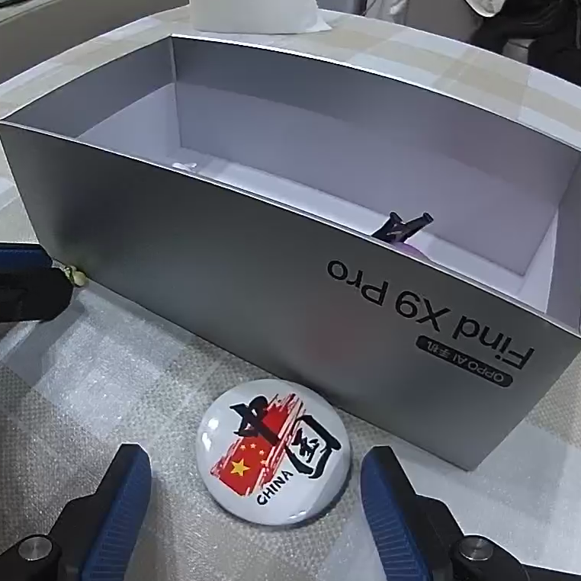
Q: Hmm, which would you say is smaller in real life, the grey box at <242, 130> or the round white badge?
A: round white badge
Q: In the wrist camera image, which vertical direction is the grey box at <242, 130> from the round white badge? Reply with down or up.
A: up
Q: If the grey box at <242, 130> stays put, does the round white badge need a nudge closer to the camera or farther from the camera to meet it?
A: farther
